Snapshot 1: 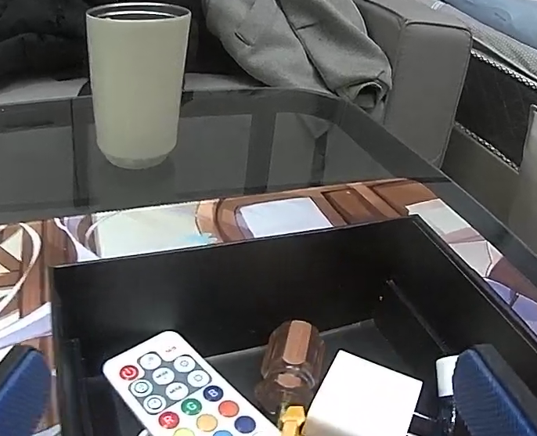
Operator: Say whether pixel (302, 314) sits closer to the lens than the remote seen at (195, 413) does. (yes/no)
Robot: No.
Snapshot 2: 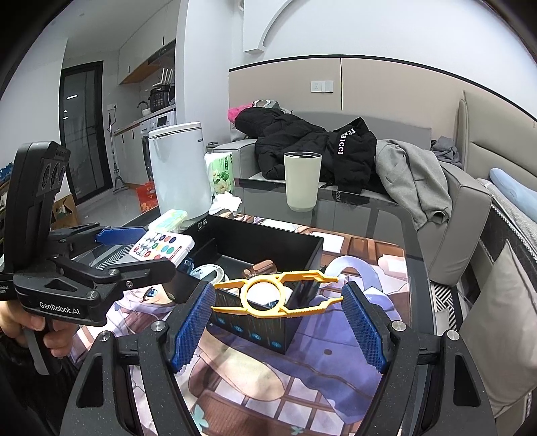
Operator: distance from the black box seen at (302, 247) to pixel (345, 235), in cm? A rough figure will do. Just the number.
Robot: 16
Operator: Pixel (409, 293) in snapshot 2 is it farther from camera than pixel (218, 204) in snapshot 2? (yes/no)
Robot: No.
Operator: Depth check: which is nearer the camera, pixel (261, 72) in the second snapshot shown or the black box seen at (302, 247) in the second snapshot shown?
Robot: black box seen at (302, 247) in the second snapshot shown
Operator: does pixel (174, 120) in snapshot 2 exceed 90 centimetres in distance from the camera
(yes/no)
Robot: Yes.
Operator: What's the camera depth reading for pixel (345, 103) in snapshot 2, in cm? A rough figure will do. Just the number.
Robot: 121
